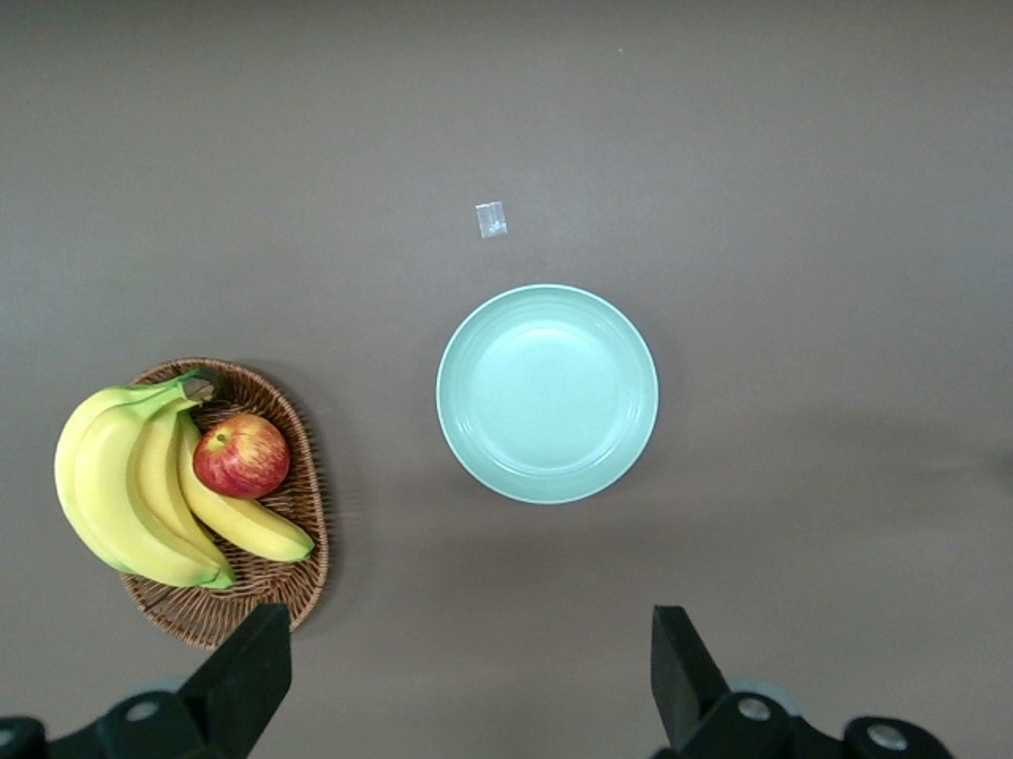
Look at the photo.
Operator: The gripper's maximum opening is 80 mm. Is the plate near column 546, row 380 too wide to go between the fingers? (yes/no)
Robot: Yes
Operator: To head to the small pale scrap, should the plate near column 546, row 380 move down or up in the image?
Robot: up
